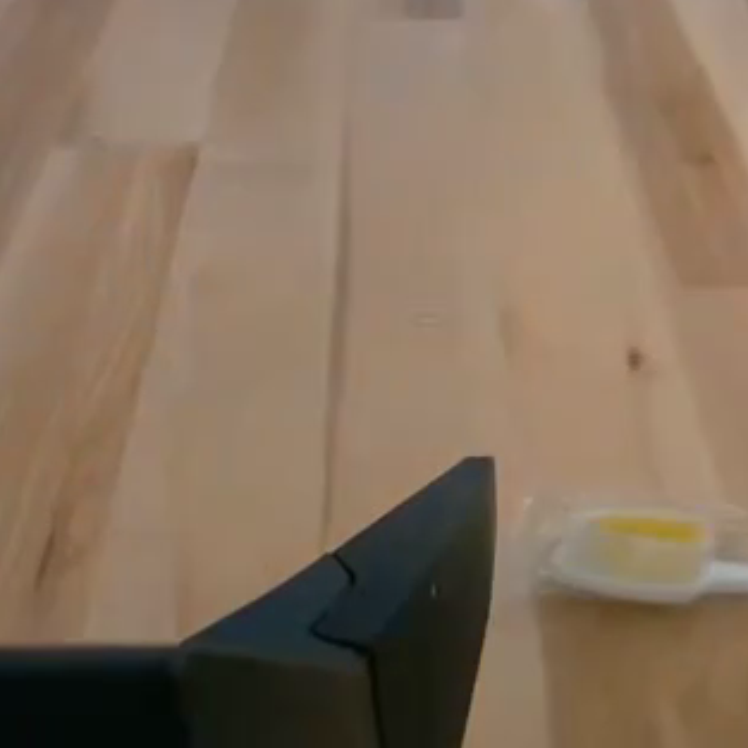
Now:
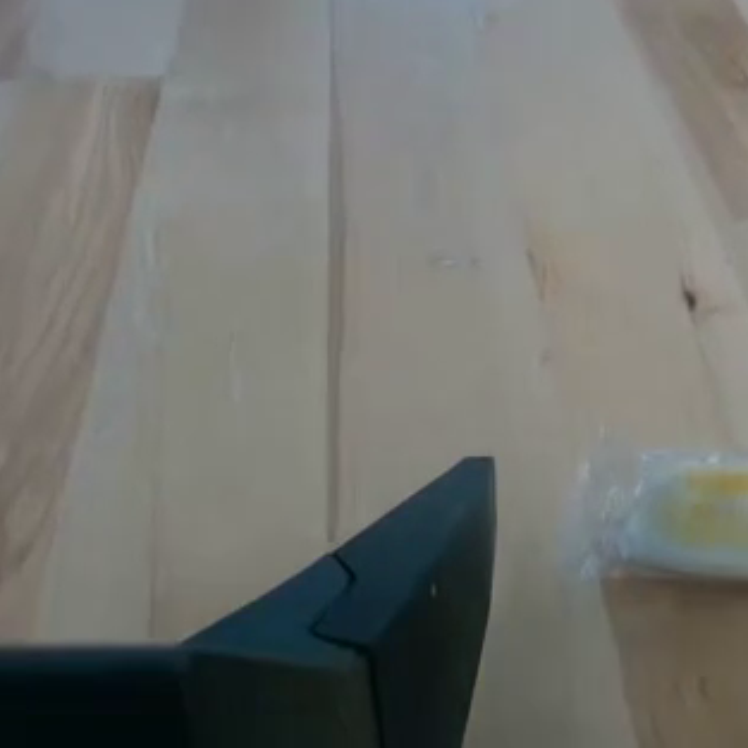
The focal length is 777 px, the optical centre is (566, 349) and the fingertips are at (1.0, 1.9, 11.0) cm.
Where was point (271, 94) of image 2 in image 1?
[292, 156]
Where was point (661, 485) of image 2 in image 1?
[591, 520]
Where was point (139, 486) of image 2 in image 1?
[171, 505]
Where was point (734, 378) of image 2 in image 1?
[664, 432]
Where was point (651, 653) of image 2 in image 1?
[571, 664]
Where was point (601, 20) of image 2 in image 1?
[584, 95]
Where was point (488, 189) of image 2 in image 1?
[470, 254]
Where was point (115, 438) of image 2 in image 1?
[154, 462]
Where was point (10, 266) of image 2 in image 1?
[70, 315]
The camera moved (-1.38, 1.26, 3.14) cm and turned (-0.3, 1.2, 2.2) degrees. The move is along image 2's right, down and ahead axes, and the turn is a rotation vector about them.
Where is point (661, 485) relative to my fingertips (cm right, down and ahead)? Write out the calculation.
Same point in image 1: (591, 520)
Lens distortion: small
Corrected for the turn = (591, 520) rotated by (0.3, -1.2, -2.2) degrees = (581, 515)
Shift in x = 581 - 661 = -80 px
Pixels from centre = 581 - 566 = 15 px
Depth = (focal length * move right - pixels from centre * move ahead) / shift = (777 * (-1.38) - 15 * 3.14) / (-80) = (-1072.26 - 47.1) / (-80) = -1119.36 / (-80) = 14.0 cm
Right of the camera = (x - centre x) * depth / focal length = (661 - 566) * 14.0 / 777 = 1.7 cm
Down from the camera = (y - centre y) * depth / focal length = (485 - 349) * 14.0 / 777 = 2.5 cm
From the fingertips = (right, down, depth) - fingertips = (1.7, 2.5, 14.0) - (1.0, 1.9, 11.0) = (0.7, 0.6, 3.0) cm
Between the fingers? no
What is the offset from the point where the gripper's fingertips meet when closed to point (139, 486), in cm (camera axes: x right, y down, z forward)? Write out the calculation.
Same point in image 1: (171, 505)
Lens distortion: small
Corrected for the turn = (171, 505) rotated by (0.3, -1.2, -2.2) degrees = (157, 518)
Shift in y = 518 - 486 = 32 px
Pixels from centre = 518 - 349 = 169 px
Depth = (focal length * move down - pixels from centre * move ahead) / shift = (777 * 1.26 - 169 * 3.14) / 32 = (979.02 - 530.66) / 32 = 448.36 / 32 = 14.0 cm
Right of the camera = (x - centre x) * depth / focal length = (139 - 566) * 14.0 / 777 = -7.7 cm
Down from the camera = (y - centre y) * depth / focal length = (486 - 349) * 14.0 / 777 = 2.5 cm
From the fingertips = (right, down, depth) - fingertips = (-7.7, 2.5, 14.0) - (1.0, 1.9, 11.0) = (-8.7, 0.6, 3.0) cm
Between the fingers? no
